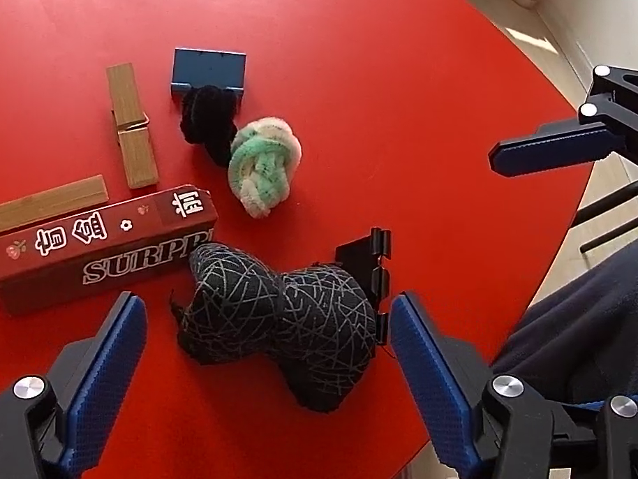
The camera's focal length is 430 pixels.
1. If the arm on the image's left takes whichever of the two is further left, which does it take, the green-and-white yarn knot or the black clip seen at <369, 258>?
[A] the black clip
[B] the green-and-white yarn knot
[B] the green-and-white yarn knot
2. After a horizontal mirror of the image, is the black clip seen at <369, 258> found to the left or right of the green-and-white yarn knot?
[A] left
[B] right
[A] left
3. If the picture were flipped upside down, would the black clip seen at <369, 258> be below the green-and-white yarn knot?
[A] no
[B] yes
[A] no
4. Which has less clearance from the photo's top edge, the black clip seen at <369, 258> or the black fluffy ball?
[A] the black clip
[B] the black fluffy ball
[B] the black fluffy ball
